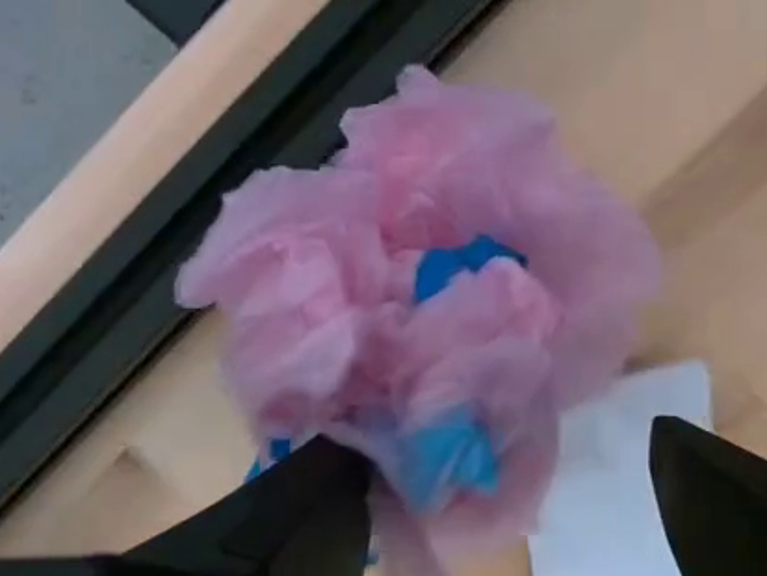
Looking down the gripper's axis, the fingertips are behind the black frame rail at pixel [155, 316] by 0.028 m.
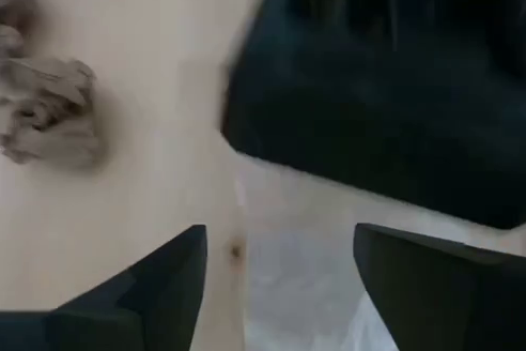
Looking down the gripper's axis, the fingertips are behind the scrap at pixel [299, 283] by 0.042 m.
